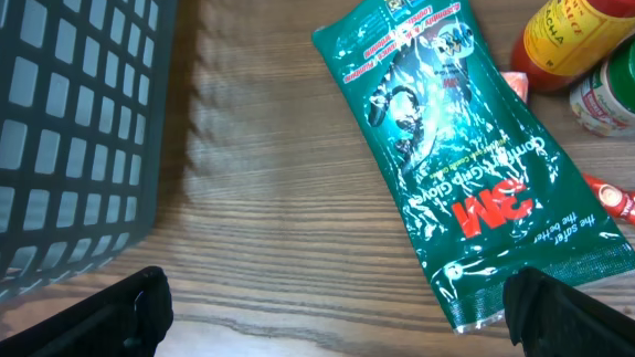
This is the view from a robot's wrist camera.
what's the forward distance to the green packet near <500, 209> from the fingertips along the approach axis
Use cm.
15.7 cm
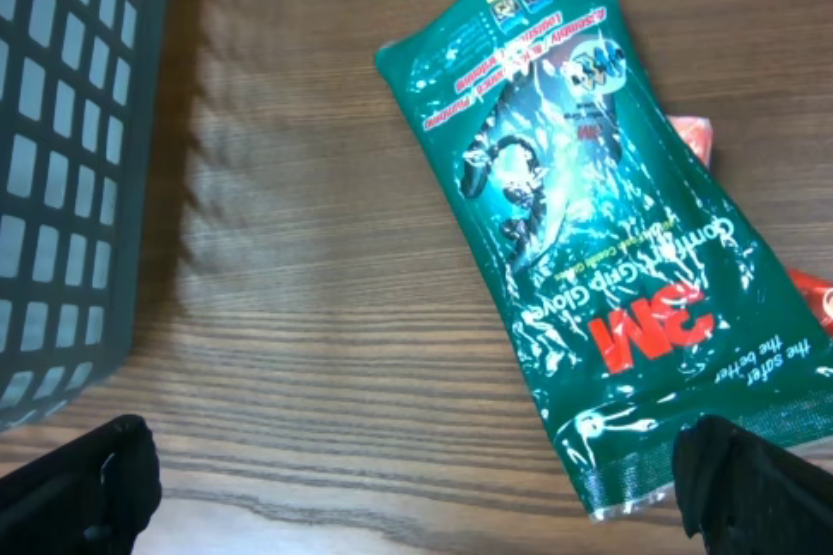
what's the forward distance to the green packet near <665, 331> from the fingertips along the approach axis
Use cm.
15.6 cm
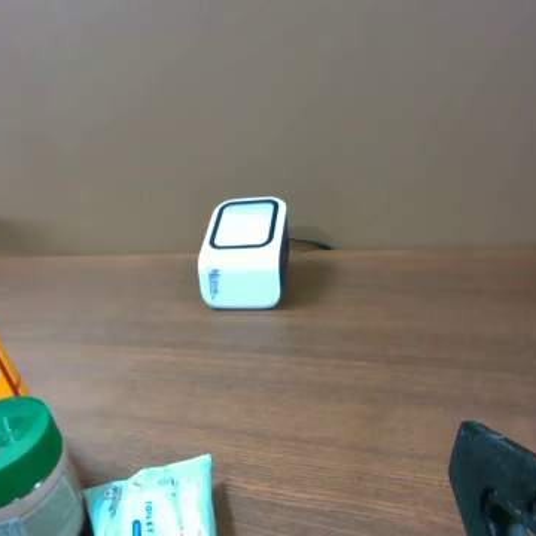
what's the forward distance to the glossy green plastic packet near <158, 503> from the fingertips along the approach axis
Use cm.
11.8 cm
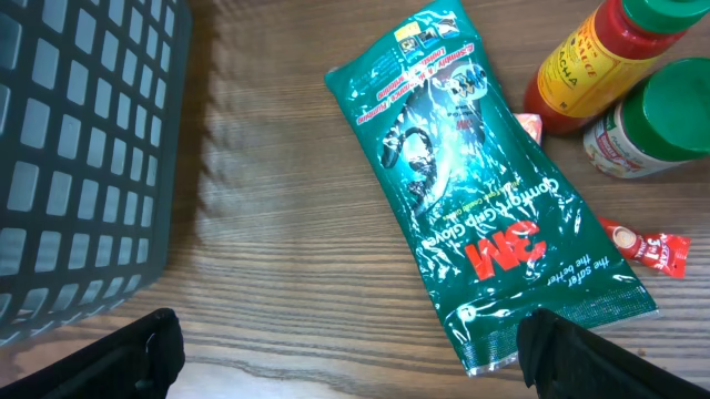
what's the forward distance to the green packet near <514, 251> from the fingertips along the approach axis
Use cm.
15.7 cm
